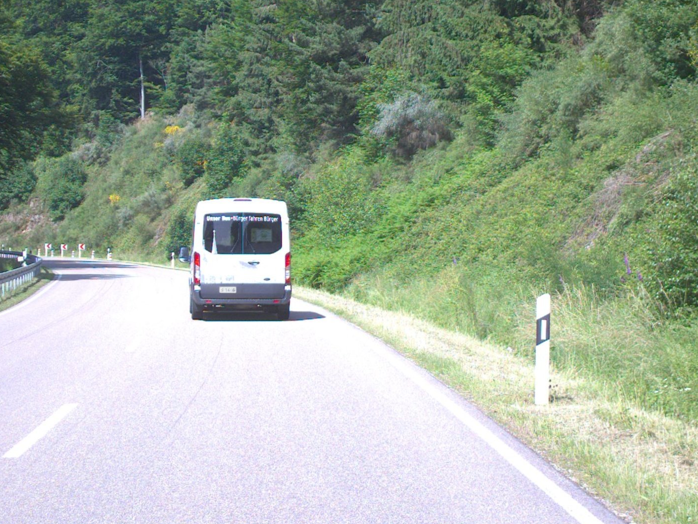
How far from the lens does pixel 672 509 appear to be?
970 cm

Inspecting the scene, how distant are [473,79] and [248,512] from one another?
220 feet

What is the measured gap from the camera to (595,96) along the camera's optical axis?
50.2m

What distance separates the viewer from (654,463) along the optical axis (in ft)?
38.8

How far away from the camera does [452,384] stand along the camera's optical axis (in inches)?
736

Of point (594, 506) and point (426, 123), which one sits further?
point (426, 123)

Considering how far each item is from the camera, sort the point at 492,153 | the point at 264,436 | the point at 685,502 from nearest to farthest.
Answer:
the point at 685,502
the point at 264,436
the point at 492,153

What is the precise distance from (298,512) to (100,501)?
4.04 ft

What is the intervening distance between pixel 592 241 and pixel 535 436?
20362 mm

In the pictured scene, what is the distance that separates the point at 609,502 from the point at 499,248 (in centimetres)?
3338

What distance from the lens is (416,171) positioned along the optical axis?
2894 inches

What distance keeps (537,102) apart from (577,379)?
3715 cm

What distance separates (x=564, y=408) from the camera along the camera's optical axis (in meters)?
15.9

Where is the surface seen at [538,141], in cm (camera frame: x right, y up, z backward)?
(594, 375, -5339)

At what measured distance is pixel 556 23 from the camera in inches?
2567

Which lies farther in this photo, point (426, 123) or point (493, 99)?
point (426, 123)

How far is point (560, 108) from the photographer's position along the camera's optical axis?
52452 mm

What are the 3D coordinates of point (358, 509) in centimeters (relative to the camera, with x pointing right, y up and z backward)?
(6, -144, -992)

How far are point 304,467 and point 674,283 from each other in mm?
12196

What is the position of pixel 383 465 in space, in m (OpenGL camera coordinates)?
(0.24, -1.41, -11.85)

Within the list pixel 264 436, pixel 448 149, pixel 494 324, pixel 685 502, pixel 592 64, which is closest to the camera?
pixel 685 502

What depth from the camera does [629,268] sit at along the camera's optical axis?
2790cm

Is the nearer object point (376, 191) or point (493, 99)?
point (493, 99)
